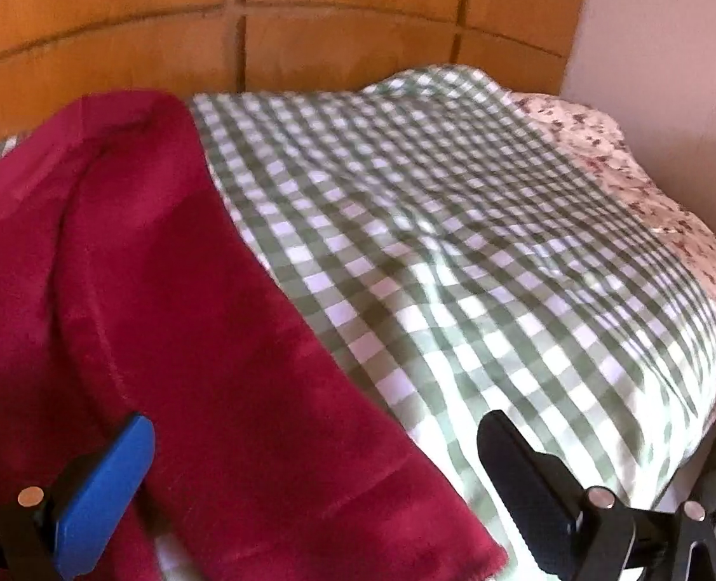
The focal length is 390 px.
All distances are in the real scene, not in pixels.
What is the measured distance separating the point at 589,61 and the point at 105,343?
3.318ft

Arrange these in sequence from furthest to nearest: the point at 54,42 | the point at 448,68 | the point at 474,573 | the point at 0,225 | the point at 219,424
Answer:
the point at 448,68
the point at 54,42
the point at 0,225
the point at 219,424
the point at 474,573

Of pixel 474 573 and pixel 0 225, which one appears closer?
pixel 474 573

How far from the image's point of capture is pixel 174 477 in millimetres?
123

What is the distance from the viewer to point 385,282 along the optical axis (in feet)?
0.754

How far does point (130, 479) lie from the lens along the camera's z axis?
7.9cm

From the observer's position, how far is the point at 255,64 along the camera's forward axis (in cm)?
48.5

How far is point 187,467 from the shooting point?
5.01 inches

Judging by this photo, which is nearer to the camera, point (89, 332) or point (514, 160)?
point (89, 332)

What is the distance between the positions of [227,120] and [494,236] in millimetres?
296

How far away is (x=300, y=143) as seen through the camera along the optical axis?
1.274 ft

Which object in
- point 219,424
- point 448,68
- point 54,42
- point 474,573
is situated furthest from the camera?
point 448,68

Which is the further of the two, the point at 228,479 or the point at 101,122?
the point at 101,122

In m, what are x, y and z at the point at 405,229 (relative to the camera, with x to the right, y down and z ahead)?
(0.035, -0.044, 0.284)

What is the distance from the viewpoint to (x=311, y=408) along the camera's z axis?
0.155m

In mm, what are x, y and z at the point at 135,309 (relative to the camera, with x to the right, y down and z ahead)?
(-115, 9, 181)

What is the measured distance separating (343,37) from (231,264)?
1.591 ft

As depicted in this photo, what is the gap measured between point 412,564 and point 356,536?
0.076ft

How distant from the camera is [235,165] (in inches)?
13.08

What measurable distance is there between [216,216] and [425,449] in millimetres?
194

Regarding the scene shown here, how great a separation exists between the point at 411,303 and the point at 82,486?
182mm

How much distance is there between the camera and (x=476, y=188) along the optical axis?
38.3 cm

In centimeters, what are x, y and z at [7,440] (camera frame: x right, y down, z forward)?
(-15.6, 6.8, 11.4)
